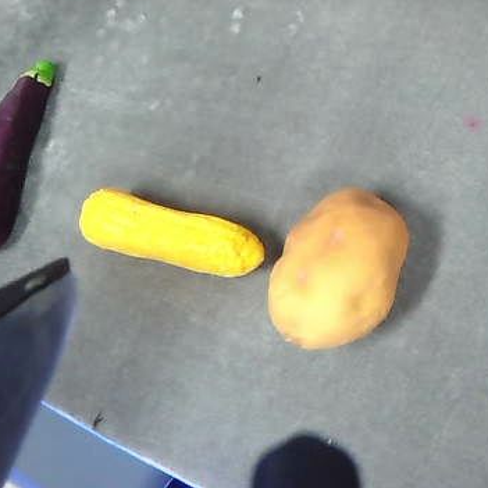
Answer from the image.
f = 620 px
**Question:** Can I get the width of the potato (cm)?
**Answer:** 6.2 centimetres

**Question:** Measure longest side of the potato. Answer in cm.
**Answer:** 8.7 centimetres

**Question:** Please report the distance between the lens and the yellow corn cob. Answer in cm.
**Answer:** 39.4 centimetres

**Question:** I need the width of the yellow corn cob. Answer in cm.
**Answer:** 3.2 centimetres

